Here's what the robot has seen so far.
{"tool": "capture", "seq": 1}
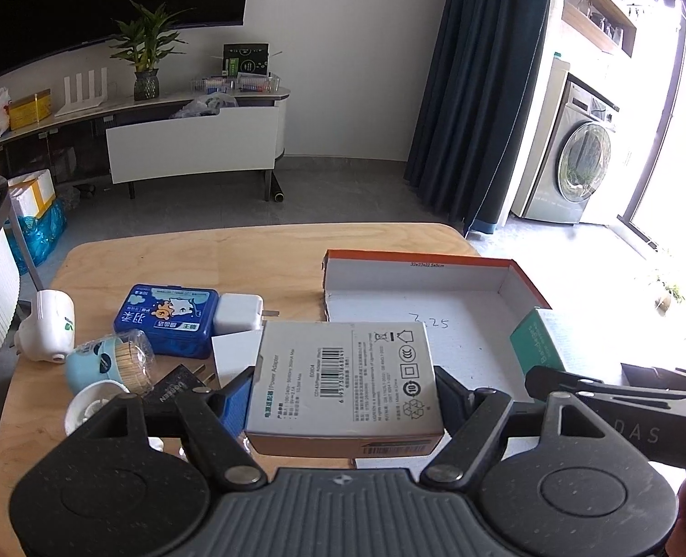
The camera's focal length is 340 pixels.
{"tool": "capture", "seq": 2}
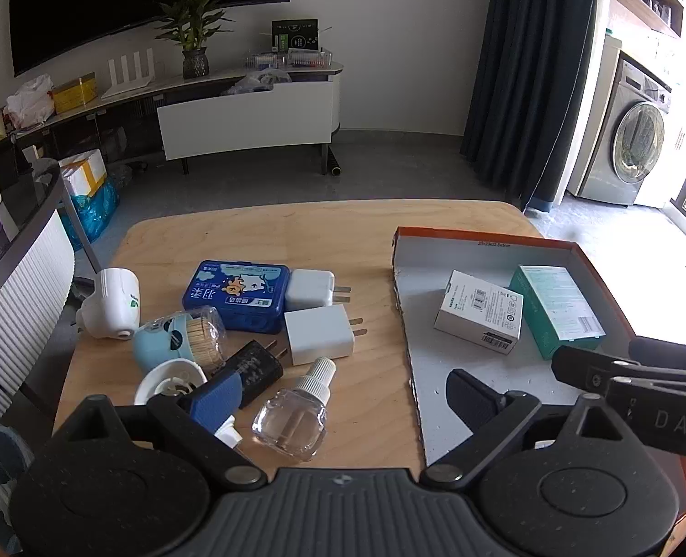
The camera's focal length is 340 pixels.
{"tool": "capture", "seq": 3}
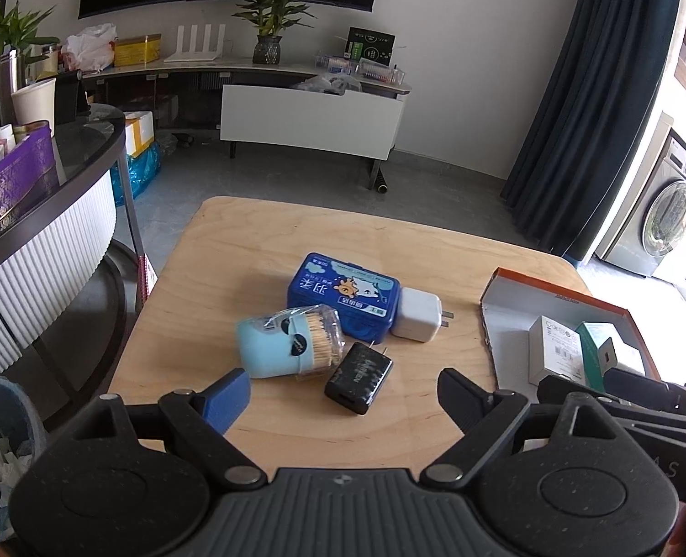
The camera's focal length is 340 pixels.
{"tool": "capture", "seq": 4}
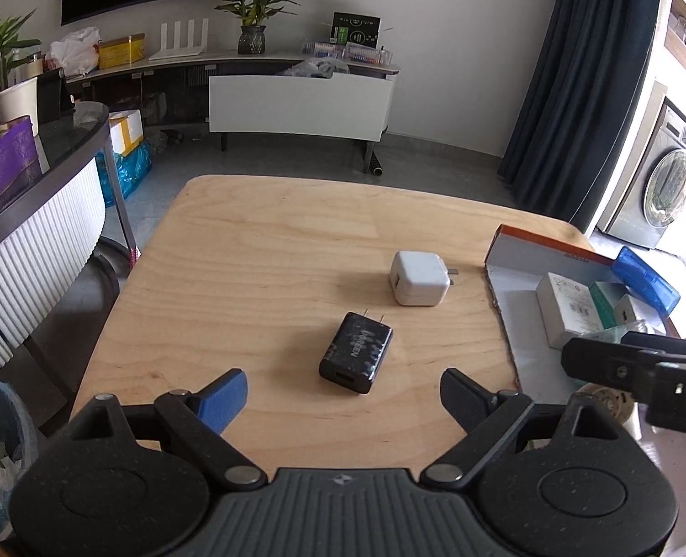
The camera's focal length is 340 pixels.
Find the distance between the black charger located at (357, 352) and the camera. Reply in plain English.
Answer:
I'd say 182 mm.
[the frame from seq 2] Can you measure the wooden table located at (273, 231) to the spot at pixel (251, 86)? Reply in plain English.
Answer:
About 745 mm.
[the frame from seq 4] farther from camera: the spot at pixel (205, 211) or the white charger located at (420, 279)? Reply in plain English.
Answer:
the spot at pixel (205, 211)
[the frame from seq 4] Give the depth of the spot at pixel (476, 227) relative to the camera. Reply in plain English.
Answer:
338 mm or so.
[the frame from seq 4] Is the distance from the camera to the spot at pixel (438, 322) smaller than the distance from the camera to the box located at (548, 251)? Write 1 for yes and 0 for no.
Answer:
1
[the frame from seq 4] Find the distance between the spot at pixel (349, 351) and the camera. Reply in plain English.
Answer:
I'd say 181 mm.
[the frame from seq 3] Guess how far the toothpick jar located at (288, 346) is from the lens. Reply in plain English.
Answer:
194 mm from the camera.
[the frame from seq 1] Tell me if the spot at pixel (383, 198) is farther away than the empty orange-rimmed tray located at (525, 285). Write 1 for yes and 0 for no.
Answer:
1
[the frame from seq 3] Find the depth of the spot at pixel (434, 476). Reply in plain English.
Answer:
59 mm from the camera.
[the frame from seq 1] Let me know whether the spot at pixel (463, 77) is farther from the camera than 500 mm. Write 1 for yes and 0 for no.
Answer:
1
